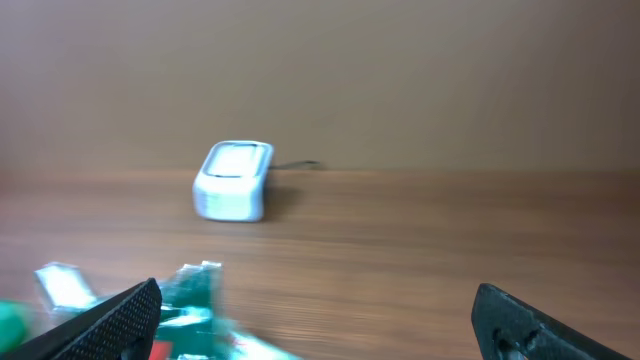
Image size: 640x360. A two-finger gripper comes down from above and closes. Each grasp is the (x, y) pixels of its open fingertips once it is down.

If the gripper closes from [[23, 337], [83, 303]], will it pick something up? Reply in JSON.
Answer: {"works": false, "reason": "finger_hits_object"}

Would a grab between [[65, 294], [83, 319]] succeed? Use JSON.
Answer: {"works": false, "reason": "too_narrow"}

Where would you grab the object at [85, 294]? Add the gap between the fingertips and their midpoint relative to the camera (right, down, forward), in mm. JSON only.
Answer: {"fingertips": [[43, 320], [97, 289]], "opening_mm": 51, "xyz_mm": [-265, 136, 348]}

